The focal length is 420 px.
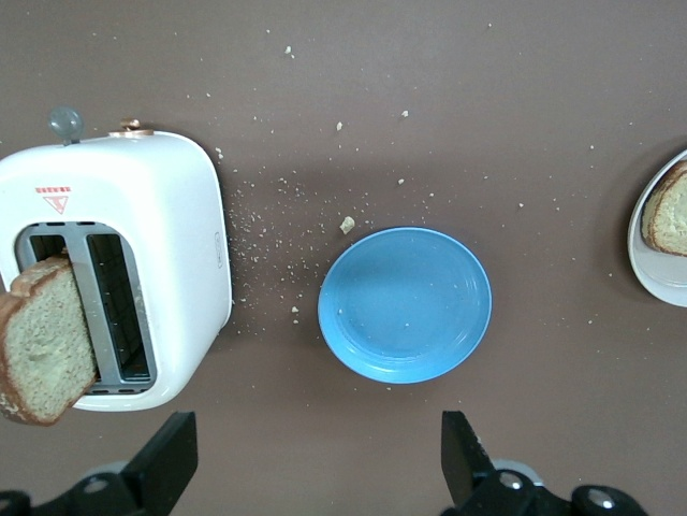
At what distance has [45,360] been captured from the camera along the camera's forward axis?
11.54 inches

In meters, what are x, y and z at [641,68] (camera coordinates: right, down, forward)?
(0.292, -0.192, 0.409)

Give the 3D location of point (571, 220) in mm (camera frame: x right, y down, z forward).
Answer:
(251, -47, 463)

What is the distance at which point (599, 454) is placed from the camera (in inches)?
22.90

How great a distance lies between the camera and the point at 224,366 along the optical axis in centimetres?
52.6

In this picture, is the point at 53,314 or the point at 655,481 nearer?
the point at 53,314

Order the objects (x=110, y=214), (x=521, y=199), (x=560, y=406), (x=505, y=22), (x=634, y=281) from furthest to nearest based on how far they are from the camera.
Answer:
(x=560, y=406) > (x=634, y=281) > (x=521, y=199) > (x=505, y=22) > (x=110, y=214)

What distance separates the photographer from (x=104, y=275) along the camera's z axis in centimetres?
33.5

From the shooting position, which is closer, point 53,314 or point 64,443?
point 53,314

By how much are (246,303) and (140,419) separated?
0.768ft

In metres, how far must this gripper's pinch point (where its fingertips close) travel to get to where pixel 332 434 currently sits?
0.437

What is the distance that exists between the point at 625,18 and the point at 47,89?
1.861 ft

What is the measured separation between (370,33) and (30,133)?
361mm

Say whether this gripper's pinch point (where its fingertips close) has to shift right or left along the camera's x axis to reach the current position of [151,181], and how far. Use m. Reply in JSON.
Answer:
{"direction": "left", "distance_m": 0.133}

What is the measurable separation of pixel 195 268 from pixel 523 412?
1.507ft

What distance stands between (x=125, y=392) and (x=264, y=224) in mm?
213

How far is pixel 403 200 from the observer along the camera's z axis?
0.454 meters

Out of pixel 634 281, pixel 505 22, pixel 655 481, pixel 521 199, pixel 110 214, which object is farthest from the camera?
pixel 655 481

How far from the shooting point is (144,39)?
39.7cm

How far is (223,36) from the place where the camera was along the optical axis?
0.397 m

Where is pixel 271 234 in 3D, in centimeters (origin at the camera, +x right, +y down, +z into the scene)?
(-8.5, -3.1, 46.6)

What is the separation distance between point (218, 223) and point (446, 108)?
0.853 ft

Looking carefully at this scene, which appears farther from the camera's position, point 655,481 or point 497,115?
point 655,481

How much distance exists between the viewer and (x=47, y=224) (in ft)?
0.977

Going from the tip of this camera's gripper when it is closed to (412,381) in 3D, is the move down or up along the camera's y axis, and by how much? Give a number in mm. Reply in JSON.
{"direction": "down", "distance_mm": 82}

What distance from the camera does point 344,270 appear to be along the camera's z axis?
467 mm

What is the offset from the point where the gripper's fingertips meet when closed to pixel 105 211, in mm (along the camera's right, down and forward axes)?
(-161, -99, 129)
